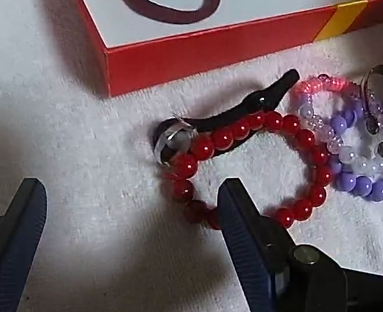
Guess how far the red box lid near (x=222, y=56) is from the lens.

6.1 inches

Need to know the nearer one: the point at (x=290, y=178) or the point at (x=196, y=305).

the point at (x=196, y=305)

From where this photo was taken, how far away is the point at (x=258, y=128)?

6.0 inches

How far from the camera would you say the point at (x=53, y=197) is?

5.4 inches

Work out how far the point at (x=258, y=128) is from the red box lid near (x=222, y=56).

1.4 inches

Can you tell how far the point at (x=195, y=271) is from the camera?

5.4 inches

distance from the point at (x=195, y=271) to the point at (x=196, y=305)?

0.5 inches

